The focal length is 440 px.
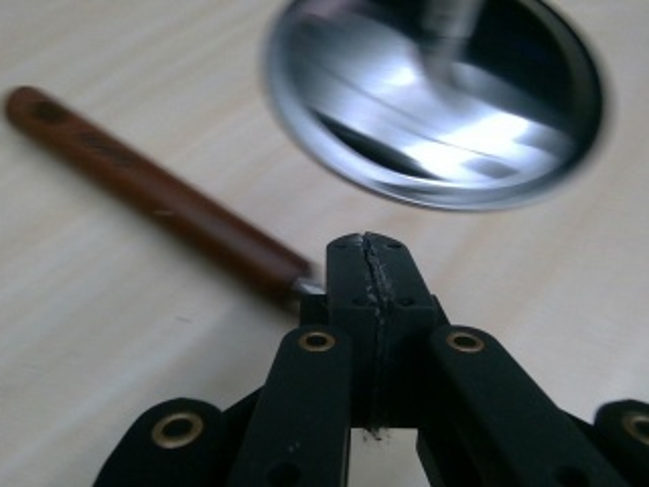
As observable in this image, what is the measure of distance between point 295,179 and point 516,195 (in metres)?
0.082

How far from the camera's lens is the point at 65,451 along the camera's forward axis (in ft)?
0.394

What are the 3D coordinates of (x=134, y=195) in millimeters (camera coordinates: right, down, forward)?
(-64, -16, 147)

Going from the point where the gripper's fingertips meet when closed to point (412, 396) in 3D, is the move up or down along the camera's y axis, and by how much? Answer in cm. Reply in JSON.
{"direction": "down", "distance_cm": 2.0}

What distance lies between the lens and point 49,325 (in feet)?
0.440

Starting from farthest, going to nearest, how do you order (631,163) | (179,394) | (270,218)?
1. (631,163)
2. (270,218)
3. (179,394)

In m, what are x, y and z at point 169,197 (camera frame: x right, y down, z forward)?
(-0.051, -0.015, 0.145)

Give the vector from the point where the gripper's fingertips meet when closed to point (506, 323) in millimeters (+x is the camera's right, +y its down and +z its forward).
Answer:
(49, 18, 29)

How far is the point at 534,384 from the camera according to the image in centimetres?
6.0

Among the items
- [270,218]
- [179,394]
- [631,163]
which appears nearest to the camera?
[179,394]

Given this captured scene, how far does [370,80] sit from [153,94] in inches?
3.52

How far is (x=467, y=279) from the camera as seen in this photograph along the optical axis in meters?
0.148

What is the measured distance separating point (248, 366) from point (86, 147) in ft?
0.311

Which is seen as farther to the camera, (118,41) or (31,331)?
(118,41)

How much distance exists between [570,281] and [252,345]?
10.9 centimetres

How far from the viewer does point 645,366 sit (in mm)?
138

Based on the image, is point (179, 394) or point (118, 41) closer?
point (179, 394)

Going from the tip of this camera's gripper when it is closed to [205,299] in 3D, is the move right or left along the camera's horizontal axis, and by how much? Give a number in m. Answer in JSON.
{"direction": "left", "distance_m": 0.047}

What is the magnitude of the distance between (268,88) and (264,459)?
161 millimetres

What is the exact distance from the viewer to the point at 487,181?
0.165m

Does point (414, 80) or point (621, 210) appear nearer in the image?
point (621, 210)

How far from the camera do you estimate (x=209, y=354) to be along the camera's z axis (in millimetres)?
133

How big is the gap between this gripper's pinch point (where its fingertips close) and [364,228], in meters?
0.044

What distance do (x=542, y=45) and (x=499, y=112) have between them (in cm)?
5.2

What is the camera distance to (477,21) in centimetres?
20.7

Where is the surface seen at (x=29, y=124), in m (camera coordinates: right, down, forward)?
(-0.107, -0.043, 0.158)

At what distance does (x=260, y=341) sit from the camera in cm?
13.5
